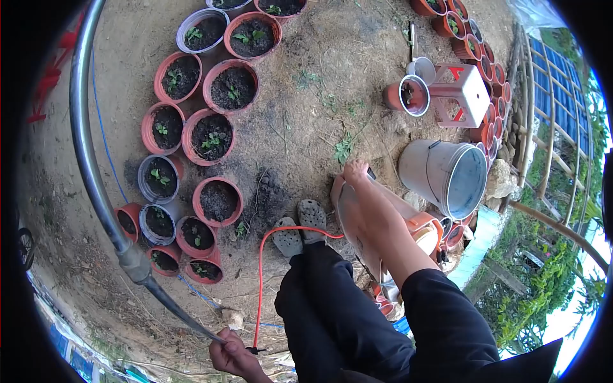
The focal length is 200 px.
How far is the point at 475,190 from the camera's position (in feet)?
2.229

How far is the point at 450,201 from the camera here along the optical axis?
780mm

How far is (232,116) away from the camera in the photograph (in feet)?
2.042

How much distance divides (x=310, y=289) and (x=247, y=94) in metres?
0.568

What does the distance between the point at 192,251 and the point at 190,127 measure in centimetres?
44.1

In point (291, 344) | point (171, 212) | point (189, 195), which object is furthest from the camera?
point (189, 195)

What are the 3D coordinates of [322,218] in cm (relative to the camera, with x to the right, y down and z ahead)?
(2.1, 9.1, 82.8)

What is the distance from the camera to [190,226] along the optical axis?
2.019 feet

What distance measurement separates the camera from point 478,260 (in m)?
1.380

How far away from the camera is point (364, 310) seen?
36.4 centimetres

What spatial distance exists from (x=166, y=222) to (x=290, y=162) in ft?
1.769

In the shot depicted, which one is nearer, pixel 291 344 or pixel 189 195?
pixel 291 344

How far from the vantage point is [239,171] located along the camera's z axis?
70.4 cm

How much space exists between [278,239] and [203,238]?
31.1 cm

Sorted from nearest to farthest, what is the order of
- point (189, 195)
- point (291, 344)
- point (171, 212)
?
point (291, 344) → point (171, 212) → point (189, 195)

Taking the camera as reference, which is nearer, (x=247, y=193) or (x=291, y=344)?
(x=291, y=344)

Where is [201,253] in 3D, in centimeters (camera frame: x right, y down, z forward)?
(-42.9, 21.1, 61.7)

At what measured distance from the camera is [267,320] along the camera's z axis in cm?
108.9

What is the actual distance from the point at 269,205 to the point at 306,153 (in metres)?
0.257

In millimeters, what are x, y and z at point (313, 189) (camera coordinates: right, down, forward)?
(-15, -31, 819)

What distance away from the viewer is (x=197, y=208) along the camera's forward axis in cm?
57.5

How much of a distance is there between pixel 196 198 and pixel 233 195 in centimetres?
13.8
